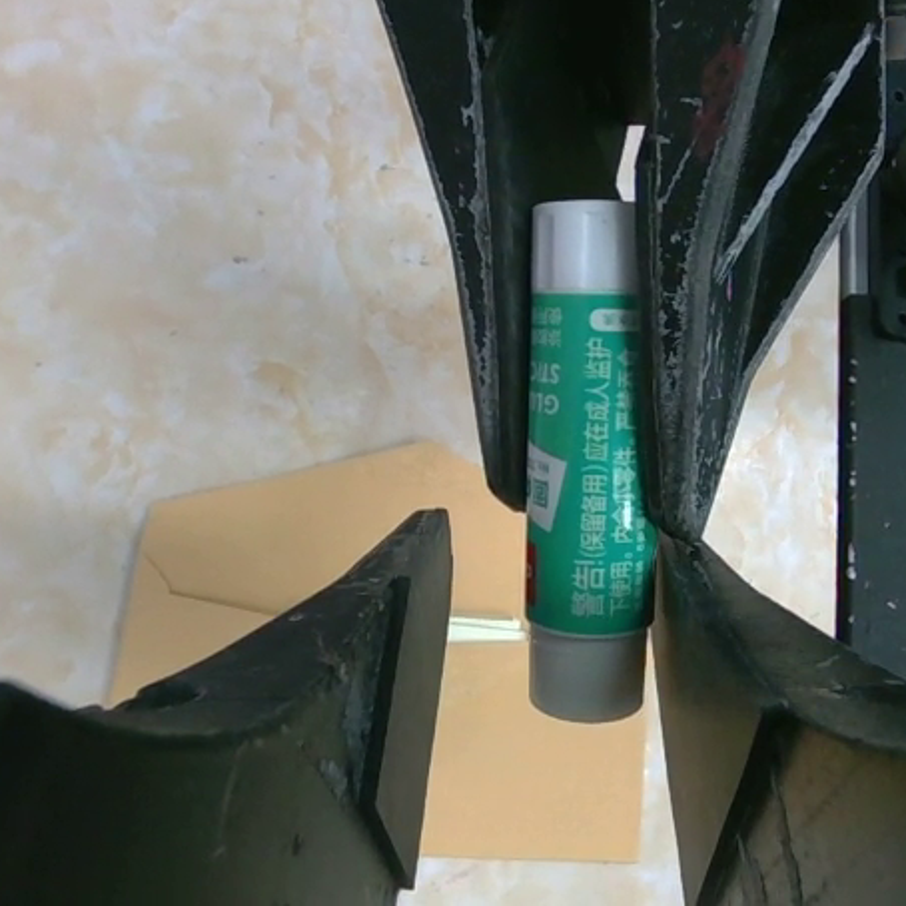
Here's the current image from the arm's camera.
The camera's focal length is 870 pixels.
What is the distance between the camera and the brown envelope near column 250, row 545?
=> 357 millimeters
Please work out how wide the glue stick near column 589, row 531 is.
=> 15 millimeters
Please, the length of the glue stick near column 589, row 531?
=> 72 millimeters
